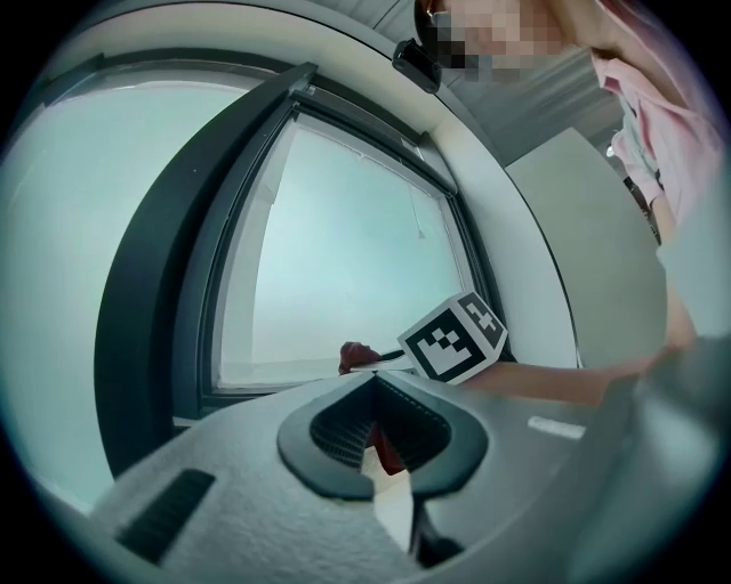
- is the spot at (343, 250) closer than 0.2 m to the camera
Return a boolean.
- false
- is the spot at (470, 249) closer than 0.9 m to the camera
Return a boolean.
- true
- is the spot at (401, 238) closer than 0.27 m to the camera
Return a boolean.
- false
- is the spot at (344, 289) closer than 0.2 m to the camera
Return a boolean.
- false
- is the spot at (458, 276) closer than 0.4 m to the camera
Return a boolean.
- false
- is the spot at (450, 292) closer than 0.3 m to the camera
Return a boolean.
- false
